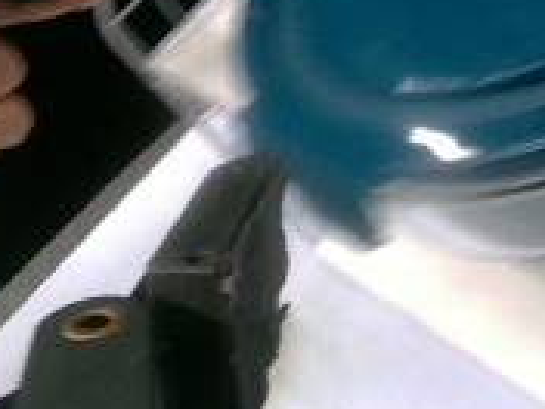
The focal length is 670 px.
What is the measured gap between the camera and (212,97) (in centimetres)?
30.5

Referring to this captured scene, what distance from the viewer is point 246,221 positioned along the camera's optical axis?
86 millimetres

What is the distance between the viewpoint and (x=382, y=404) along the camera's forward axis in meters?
0.40

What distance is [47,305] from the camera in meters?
0.61

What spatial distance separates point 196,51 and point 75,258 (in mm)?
347

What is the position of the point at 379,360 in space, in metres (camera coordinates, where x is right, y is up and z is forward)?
(0.067, -0.096, 0.413)

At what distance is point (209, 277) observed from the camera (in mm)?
76

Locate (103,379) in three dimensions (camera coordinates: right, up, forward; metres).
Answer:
(-0.016, -0.017, 0.068)

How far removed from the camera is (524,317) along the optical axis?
36.4 cm

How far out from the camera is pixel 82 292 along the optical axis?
0.60m

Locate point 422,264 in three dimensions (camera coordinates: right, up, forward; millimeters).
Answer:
(96, -38, 418)

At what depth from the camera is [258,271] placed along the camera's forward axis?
89 mm

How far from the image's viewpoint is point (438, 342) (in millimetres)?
398
